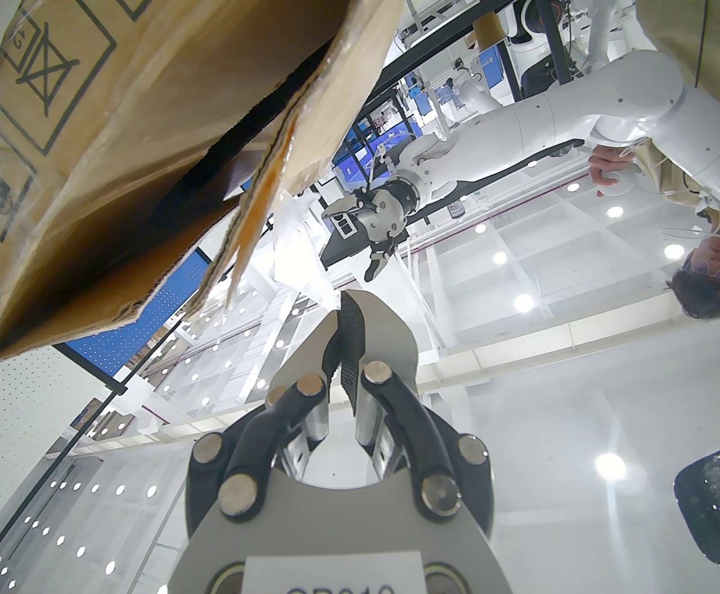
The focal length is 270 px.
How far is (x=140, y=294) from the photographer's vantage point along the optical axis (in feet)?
0.321

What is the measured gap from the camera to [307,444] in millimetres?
83

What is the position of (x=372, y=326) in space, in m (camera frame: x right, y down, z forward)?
(0.008, 0.010, 0.097)

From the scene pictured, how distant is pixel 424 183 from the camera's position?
0.441 metres

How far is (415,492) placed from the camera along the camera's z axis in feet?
0.184

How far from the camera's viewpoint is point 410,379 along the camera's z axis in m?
0.085

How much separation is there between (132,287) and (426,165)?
444mm

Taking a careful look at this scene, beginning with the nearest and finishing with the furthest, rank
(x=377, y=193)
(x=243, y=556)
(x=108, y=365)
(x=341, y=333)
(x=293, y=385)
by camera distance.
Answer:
(x=243, y=556) < (x=293, y=385) < (x=341, y=333) < (x=377, y=193) < (x=108, y=365)

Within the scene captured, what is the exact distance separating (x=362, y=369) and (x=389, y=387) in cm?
1.2

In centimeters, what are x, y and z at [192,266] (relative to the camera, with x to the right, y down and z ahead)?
(-148.0, -30.5, 250.5)

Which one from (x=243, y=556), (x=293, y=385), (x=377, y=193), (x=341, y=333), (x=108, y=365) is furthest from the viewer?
(x=108, y=365)

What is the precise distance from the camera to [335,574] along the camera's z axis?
4.6 centimetres

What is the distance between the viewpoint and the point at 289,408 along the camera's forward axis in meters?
0.076

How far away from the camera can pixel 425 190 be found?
1.455 ft

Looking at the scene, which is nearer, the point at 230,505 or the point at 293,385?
the point at 230,505

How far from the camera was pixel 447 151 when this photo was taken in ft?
1.398

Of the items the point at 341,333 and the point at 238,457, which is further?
the point at 341,333

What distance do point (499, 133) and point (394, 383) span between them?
1.532ft

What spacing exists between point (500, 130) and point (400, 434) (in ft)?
1.579

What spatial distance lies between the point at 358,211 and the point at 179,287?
245.2cm

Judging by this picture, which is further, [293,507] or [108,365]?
[108,365]

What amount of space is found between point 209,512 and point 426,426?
51 millimetres

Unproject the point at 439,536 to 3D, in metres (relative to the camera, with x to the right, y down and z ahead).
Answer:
(0.017, 0.045, 0.050)
